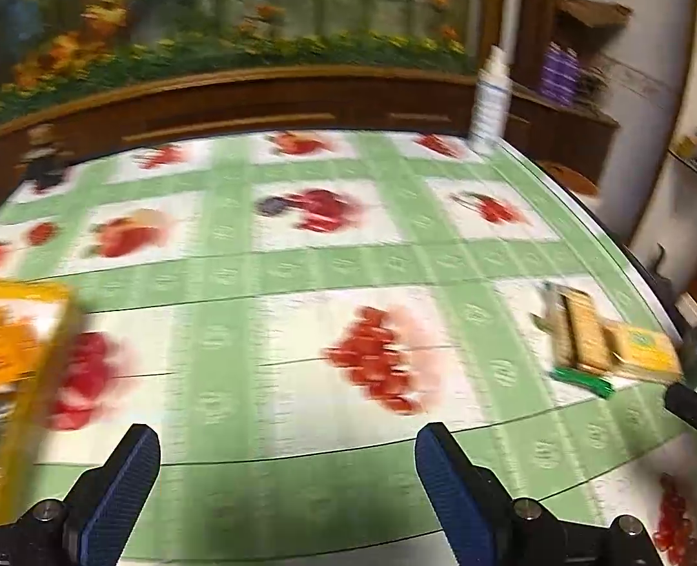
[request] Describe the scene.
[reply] A table is covered with a green and white checked cloth printed with red fruit. A yellow-edged container sits at the left, a few small packaged items lie at the right, and a white bottle stands near the far edge. Behind the table are a curved wooden ledge and a band of greenery with yellow and orange flowers.
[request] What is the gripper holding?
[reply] Nothing.
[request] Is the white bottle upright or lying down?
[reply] The white bottle is upright.
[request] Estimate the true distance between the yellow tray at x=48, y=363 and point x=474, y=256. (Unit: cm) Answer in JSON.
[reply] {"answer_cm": 36.2}
